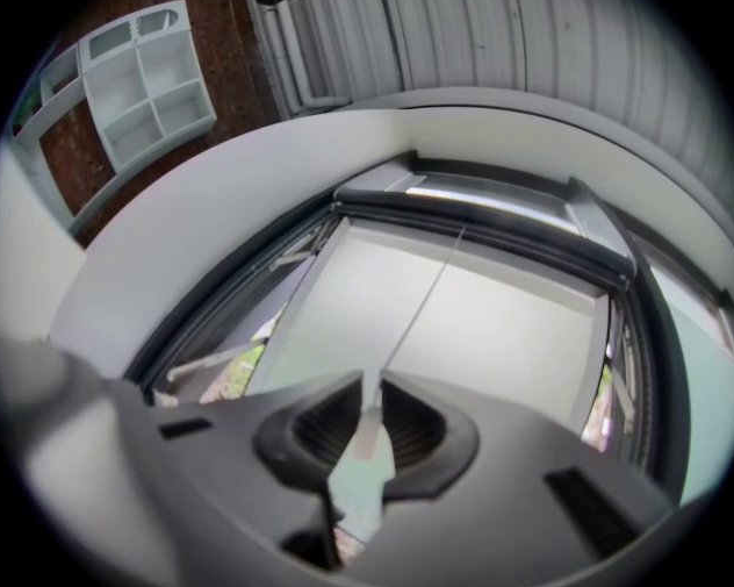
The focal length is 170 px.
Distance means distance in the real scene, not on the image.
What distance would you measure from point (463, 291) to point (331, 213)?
44.4 centimetres

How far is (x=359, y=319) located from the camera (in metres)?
0.467

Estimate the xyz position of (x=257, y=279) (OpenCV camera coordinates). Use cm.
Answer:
(-28.5, -3.4, 41.0)

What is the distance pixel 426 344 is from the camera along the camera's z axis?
1.250 ft

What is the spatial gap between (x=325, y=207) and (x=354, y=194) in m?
0.101

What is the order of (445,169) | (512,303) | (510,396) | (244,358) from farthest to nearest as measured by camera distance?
(445,169) > (244,358) > (512,303) > (510,396)

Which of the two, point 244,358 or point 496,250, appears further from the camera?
point 244,358

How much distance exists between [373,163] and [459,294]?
2.305 ft

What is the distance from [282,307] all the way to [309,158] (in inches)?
19.43

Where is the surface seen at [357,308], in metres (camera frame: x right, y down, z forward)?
(-0.027, 0.042, 0.480)

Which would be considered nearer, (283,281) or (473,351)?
(473,351)

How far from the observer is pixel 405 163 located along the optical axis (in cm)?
83.2

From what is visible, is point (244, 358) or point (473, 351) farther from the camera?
point (244, 358)

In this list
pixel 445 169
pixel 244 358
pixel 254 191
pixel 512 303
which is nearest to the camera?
pixel 512 303

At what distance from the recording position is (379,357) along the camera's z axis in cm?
40.9

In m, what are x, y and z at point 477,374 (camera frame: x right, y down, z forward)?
(0.234, 0.175, 0.316)

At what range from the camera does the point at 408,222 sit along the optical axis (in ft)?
1.413

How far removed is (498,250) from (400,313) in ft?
0.927

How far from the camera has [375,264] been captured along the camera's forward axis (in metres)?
0.513

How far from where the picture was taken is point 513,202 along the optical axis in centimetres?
65.7

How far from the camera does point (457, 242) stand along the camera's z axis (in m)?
0.397

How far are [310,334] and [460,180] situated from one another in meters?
1.063

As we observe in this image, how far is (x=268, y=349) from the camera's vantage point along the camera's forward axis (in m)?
0.495
